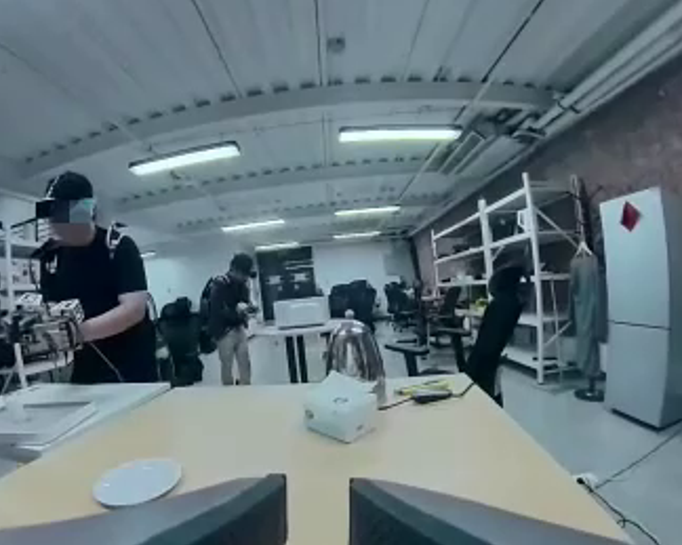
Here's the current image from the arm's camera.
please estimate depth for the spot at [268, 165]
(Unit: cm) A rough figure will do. 430 cm
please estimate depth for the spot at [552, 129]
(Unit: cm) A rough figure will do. 288 cm
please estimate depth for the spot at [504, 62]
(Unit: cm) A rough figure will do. 245 cm
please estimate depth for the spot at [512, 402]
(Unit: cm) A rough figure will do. 237 cm
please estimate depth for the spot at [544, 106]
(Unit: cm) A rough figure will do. 278 cm
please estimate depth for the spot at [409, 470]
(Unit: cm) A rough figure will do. 43 cm
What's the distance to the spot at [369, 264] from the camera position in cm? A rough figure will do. 578 cm
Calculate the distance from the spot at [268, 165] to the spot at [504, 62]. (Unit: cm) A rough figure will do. 305 cm
